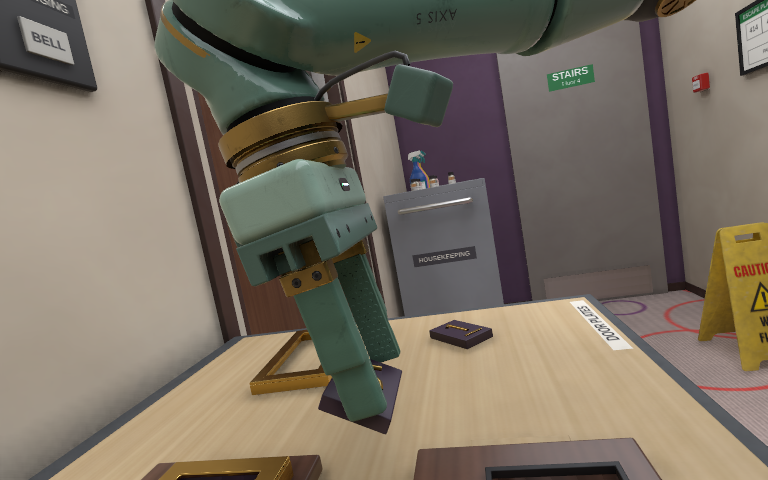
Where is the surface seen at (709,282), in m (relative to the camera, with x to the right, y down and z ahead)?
(1.589, 0.207, 2.006)

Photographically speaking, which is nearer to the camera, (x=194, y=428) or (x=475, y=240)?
(x=194, y=428)

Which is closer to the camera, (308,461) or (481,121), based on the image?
(308,461)

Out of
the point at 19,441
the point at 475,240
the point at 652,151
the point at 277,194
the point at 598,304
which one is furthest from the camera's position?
the point at 652,151

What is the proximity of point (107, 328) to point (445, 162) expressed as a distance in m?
2.83

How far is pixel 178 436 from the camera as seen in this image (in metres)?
0.35

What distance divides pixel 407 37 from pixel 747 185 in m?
2.67

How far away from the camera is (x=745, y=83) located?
2.03 metres

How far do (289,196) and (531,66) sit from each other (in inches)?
123.25

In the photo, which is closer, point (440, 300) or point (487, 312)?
point (487, 312)

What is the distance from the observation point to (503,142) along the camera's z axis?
3005 mm

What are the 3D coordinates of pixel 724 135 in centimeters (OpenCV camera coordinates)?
(186.5, -57.2, 225.1)

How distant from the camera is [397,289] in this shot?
85.77 inches

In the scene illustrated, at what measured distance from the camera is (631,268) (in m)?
2.93

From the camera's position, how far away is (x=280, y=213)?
0.609 feet

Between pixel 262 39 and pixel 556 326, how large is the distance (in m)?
0.39

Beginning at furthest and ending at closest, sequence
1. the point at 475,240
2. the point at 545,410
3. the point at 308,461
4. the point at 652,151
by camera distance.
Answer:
the point at 652,151, the point at 475,240, the point at 545,410, the point at 308,461

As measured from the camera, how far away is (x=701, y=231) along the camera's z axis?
2619 millimetres

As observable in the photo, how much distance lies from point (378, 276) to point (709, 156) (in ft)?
7.04

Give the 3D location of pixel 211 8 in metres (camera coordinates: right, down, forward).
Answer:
(-0.081, -0.109, 0.193)

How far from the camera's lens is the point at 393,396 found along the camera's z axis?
242 millimetres

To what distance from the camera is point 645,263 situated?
114.87 inches

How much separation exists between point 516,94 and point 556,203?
0.83 meters
